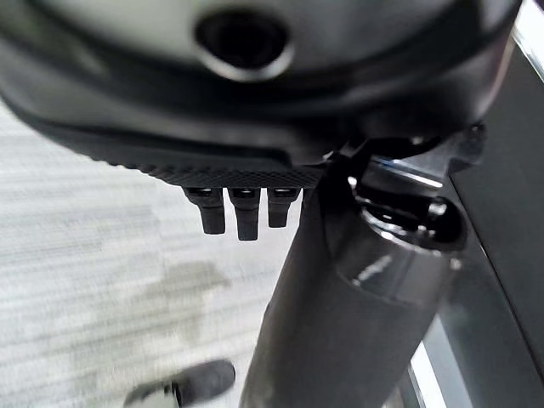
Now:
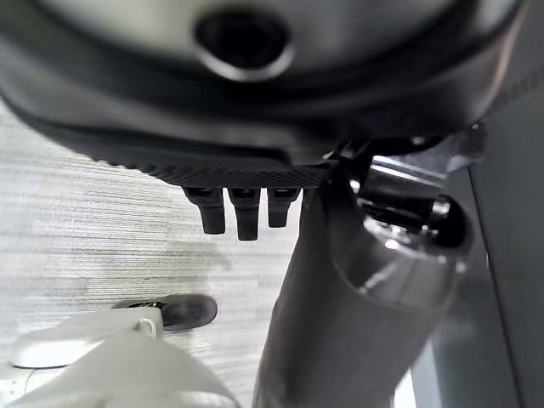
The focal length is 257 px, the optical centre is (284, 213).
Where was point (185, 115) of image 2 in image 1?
on the gripper
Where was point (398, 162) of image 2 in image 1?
moved
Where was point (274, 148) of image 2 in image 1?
on the gripper
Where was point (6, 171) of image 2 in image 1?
out of view
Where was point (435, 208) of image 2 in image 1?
on the gripper
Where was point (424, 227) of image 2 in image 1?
on the gripper
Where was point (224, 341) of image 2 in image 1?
hidden
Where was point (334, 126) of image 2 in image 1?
on the gripper
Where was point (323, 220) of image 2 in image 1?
on the gripper
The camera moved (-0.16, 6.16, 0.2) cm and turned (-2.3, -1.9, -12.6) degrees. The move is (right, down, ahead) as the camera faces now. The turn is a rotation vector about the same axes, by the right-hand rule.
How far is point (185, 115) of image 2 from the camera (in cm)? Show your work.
Same point in image 1: it moves with the camera, so can't triangulate
Depth by eye ≈ 5.4 cm
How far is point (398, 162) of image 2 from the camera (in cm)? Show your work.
Same point in image 1: it moved, so can't triangulate
Depth by eye ≈ 5.6 cm
